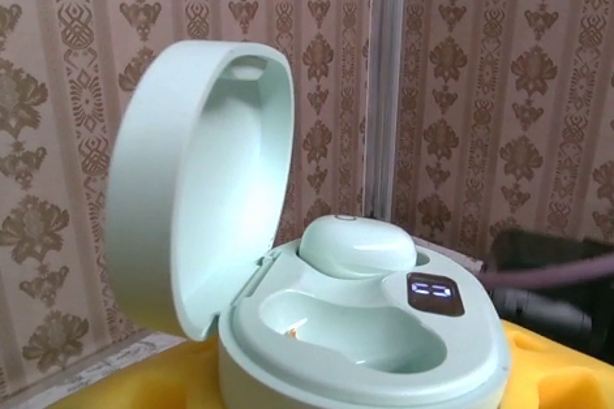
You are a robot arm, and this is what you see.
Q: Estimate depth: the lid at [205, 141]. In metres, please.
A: 0.082 m
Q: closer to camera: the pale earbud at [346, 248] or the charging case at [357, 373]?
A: the charging case
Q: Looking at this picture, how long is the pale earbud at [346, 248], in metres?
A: 0.021 m
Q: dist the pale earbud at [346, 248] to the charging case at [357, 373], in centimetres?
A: 3.1 cm
